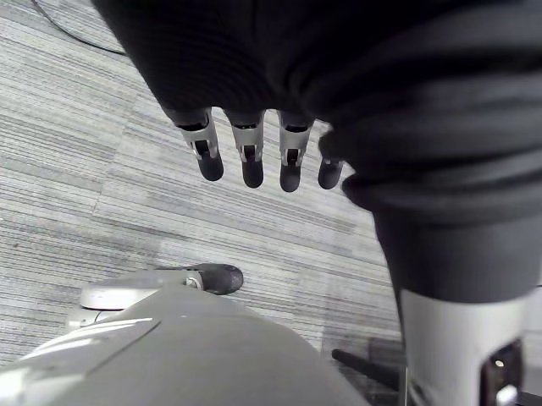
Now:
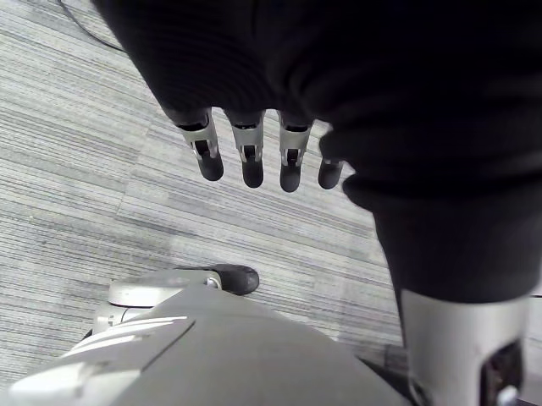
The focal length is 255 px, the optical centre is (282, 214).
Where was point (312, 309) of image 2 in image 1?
[297, 306]
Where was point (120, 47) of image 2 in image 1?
[94, 43]
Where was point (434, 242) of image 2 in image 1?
on the gripper
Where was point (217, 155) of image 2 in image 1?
on the gripper
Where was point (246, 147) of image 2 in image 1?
on the gripper
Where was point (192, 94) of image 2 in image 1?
on the gripper
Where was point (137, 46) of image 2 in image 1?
on the gripper
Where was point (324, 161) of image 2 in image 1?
on the gripper
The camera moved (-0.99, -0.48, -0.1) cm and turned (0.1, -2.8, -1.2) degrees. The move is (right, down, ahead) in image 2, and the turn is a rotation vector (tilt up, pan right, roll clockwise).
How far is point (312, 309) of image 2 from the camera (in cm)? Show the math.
In image 1: (297, 306)
Lens distortion: small
With the camera's turn undone = (297, 306) rotated by (-0.1, 2.8, 1.2) degrees = (308, 307)
Parallax in x = 308 - 312 = -4 px, too small to triangulate
Estimated depth ≈ 58.6 cm
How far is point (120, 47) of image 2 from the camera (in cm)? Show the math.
In image 1: (94, 43)
Lens distortion: small
With the camera's turn undone = (94, 43) rotated by (-0.1, 2.8, 1.2) degrees = (116, 46)
Parallax in x = 116 - 120 = -4 px, too small to triangulate
Estimated depth ≈ 56.0 cm
